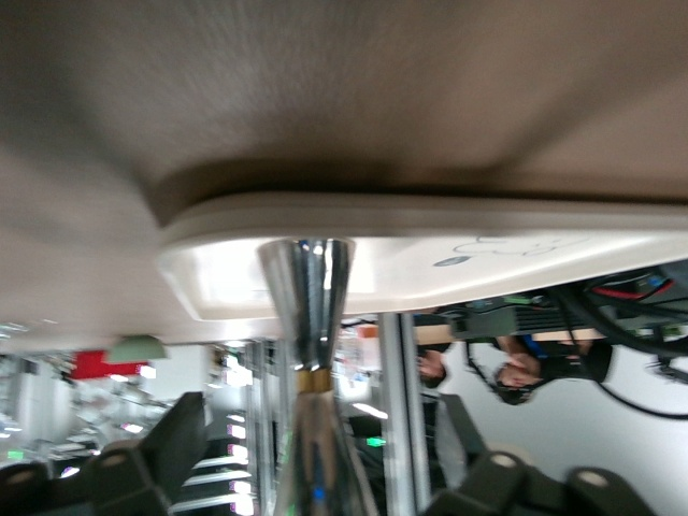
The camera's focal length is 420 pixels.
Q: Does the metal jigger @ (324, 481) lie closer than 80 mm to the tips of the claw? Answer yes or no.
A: Yes
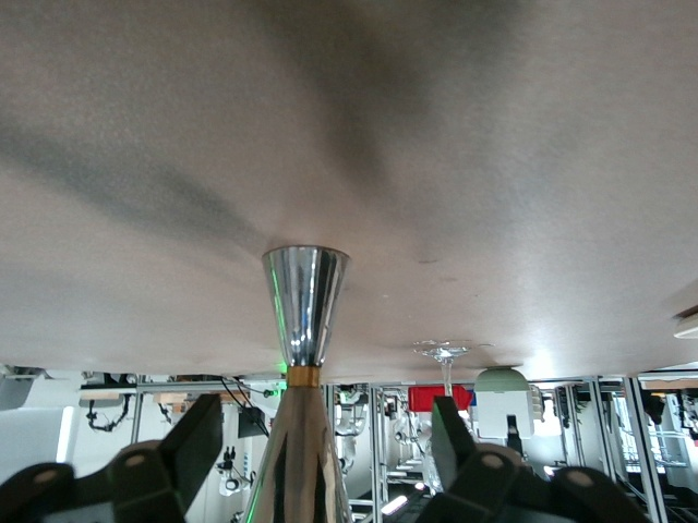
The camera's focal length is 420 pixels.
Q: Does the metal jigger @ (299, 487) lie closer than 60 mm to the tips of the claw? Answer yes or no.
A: Yes
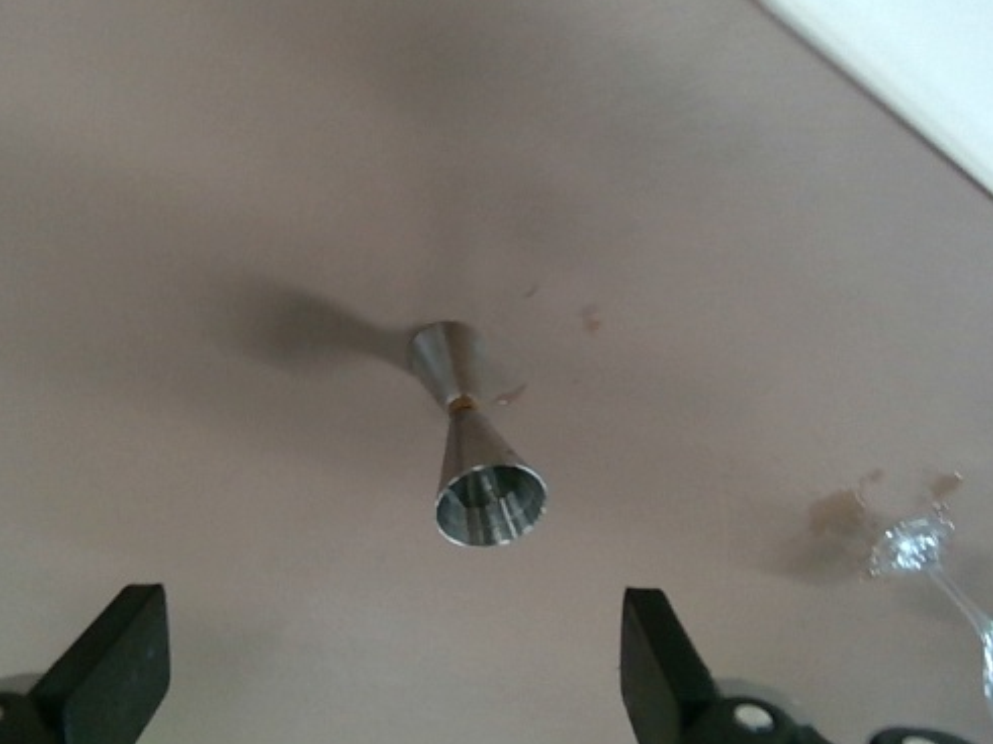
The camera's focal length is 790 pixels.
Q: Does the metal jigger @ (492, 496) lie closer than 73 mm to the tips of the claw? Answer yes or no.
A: No
